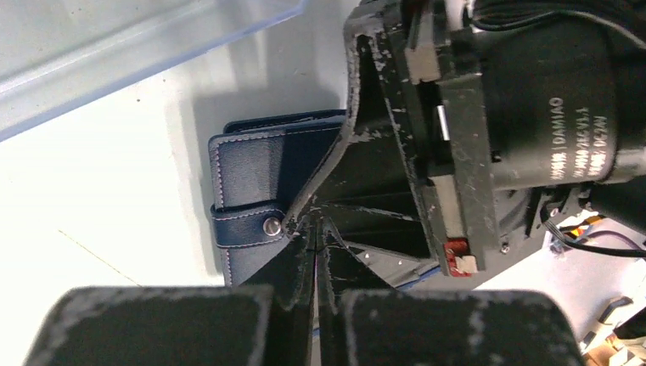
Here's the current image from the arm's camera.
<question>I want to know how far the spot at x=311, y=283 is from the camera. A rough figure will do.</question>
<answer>8 cm</answer>
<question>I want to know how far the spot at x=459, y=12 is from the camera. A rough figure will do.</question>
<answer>10 cm</answer>
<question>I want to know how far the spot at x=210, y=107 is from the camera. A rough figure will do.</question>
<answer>16 cm</answer>
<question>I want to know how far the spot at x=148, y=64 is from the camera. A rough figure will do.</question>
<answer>14 cm</answer>
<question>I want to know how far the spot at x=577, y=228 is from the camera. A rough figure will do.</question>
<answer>42 cm</answer>
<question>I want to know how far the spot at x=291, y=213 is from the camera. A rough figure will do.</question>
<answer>18 cm</answer>
